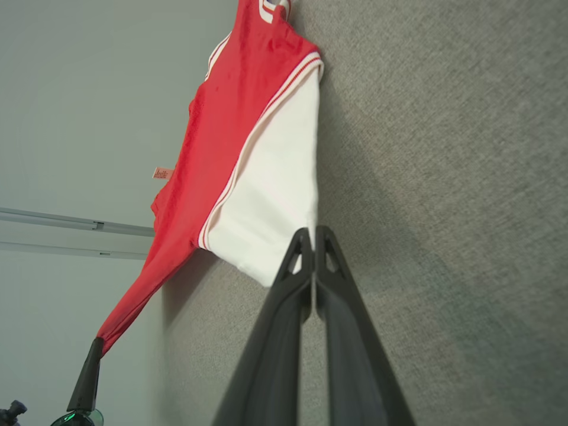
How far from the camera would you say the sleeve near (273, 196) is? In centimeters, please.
approximately 16.7 cm

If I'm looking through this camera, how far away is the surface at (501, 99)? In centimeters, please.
approximately 9.3 cm

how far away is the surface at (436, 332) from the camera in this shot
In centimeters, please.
approximately 11.4 cm

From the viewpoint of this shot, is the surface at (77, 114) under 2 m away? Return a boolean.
true

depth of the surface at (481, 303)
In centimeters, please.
approximately 10.1 cm

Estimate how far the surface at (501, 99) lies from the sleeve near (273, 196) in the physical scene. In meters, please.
approximately 0.112 m

